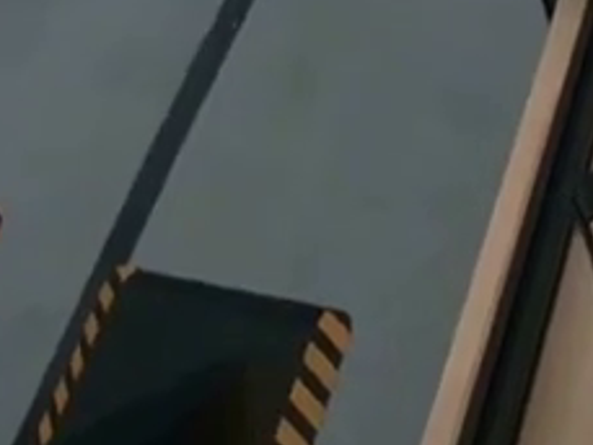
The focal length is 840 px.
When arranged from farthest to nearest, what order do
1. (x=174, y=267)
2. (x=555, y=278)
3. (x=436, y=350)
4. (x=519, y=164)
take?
(x=174, y=267) → (x=436, y=350) → (x=519, y=164) → (x=555, y=278)

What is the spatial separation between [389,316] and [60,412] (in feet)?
1.940

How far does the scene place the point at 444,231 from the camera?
133.9 centimetres

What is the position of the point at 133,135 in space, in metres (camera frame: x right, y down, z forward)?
(-0.307, -0.169, 1.747)

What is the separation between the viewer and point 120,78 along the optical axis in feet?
6.034

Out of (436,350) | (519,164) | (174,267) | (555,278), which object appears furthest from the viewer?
(174,267)

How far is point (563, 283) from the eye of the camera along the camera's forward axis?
0.355 metres

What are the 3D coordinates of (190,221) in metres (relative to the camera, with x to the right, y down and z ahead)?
(-0.181, -0.001, 1.582)

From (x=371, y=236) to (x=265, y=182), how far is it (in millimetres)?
252

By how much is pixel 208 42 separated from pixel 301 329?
70.1 cm

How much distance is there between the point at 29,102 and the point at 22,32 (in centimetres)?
22.0

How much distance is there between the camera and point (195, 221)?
157.6 centimetres

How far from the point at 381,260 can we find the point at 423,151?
20.8cm

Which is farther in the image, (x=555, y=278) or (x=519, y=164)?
(x=519, y=164)

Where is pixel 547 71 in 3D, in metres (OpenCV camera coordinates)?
(0.126, -0.076, 0.406)

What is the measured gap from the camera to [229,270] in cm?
149.4

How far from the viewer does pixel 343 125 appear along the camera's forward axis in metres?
1.529

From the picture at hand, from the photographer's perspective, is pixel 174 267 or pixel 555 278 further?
pixel 174 267

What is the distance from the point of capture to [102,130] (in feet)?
5.877

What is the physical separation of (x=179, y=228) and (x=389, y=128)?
42.3 cm

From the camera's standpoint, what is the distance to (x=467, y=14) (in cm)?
152.2

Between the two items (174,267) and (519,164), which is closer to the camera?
(519,164)

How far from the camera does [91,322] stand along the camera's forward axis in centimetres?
156.3
